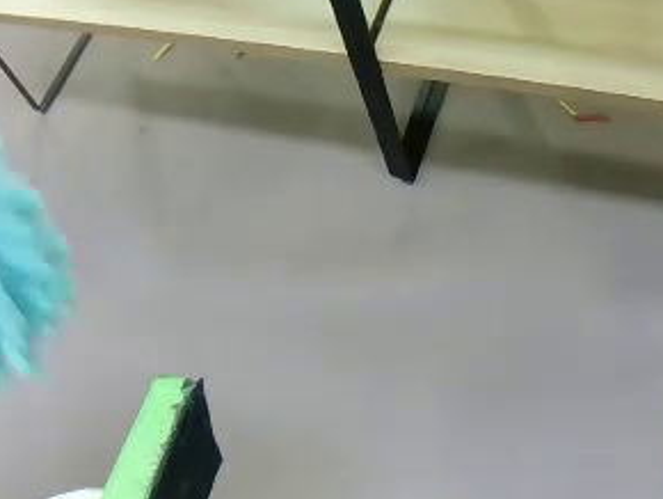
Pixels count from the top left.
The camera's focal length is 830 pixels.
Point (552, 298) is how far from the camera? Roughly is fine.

62 cm

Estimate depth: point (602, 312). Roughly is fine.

60 cm

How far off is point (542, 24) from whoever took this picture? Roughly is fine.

53 cm

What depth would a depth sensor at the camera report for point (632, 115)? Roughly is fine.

67 cm

